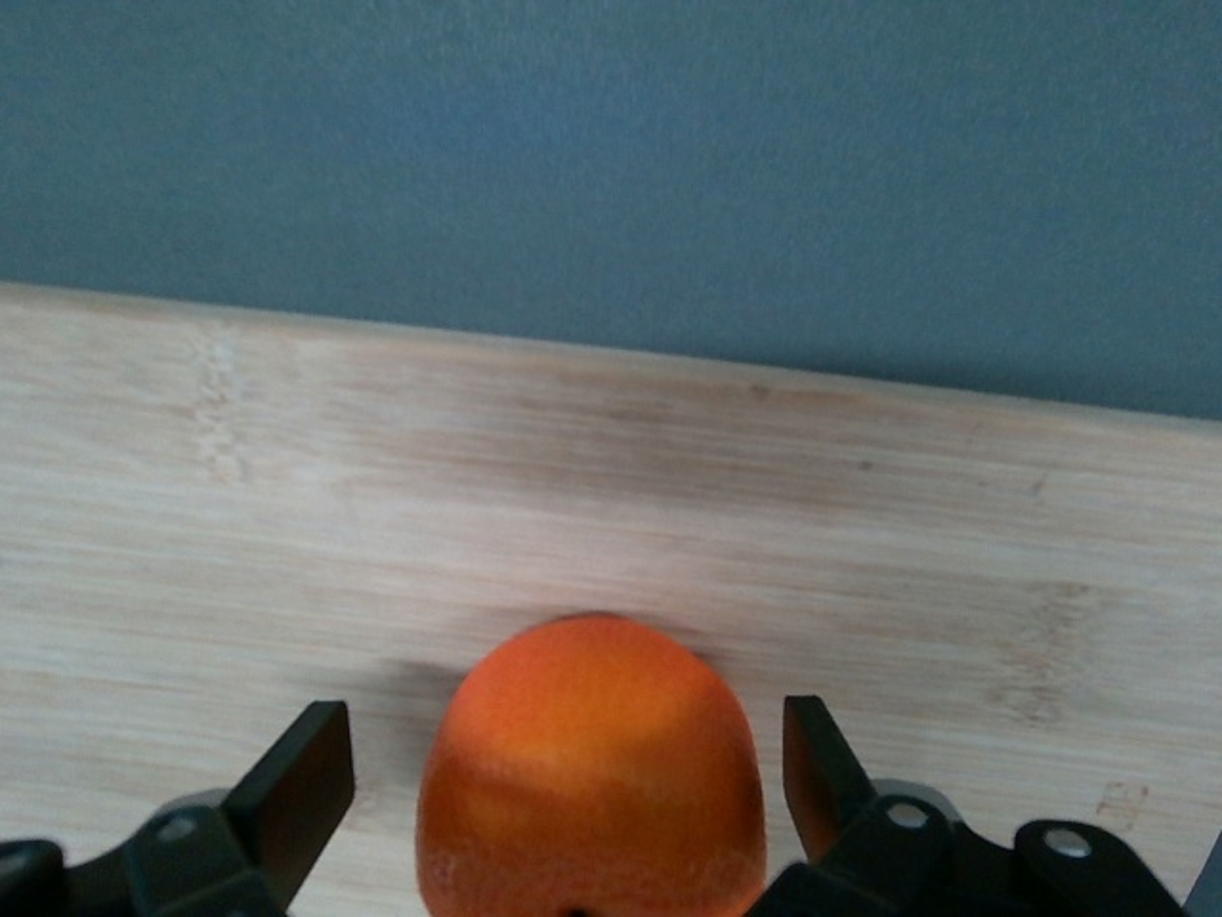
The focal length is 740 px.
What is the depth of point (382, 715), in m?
0.177
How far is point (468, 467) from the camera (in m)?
0.155
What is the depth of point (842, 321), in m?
0.150
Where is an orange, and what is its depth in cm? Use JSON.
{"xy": [592, 778], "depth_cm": 12.6}
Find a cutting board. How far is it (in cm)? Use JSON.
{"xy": [264, 514], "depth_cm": 16.1}
